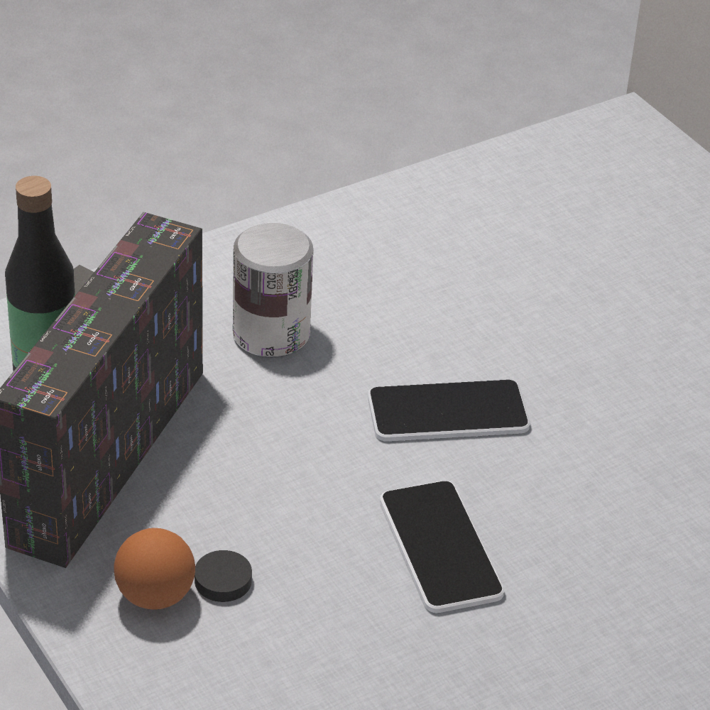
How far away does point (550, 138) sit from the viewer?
226.0cm

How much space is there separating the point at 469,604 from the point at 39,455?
0.377m

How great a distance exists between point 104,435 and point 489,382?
391 mm

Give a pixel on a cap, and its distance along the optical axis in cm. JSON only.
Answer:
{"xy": [223, 576], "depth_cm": 173.0}

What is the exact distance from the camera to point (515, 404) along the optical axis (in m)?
1.916

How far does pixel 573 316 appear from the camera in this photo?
2030mm

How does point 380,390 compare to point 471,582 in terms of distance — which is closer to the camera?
point 471,582

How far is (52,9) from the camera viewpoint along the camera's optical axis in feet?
12.556

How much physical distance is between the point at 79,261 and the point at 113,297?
60.46 inches

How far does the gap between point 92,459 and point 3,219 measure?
167.1 centimetres

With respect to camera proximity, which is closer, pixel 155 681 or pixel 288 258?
pixel 155 681

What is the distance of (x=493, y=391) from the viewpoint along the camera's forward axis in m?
1.928

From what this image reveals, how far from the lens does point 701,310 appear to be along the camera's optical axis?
6.710 feet

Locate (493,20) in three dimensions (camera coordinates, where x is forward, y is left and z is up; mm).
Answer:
(3865, -259, 623)

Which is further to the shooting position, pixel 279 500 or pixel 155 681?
pixel 279 500

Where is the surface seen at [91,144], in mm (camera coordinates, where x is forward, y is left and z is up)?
(3507, 445, 356)

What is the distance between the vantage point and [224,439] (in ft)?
6.148

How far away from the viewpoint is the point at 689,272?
2.090m

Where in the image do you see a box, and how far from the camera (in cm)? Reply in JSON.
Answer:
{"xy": [100, 388], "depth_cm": 170.6}
